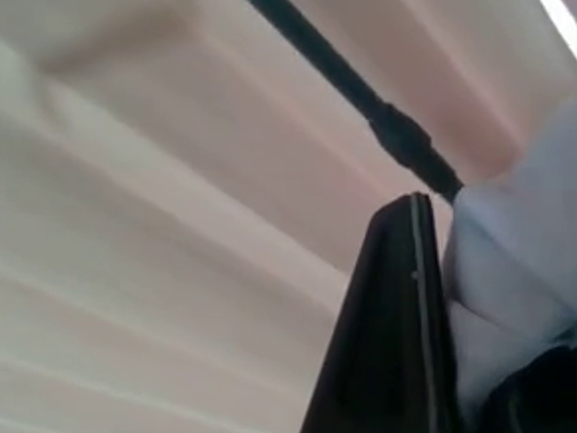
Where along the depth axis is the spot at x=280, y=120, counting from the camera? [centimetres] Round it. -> 72cm
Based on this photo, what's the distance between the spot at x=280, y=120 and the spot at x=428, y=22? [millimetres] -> 188mm
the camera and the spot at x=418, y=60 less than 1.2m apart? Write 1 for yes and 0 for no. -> 1
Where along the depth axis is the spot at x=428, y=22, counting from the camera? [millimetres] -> 669mm
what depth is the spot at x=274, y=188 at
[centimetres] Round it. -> 76cm
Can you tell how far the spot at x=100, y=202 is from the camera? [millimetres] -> 770mm
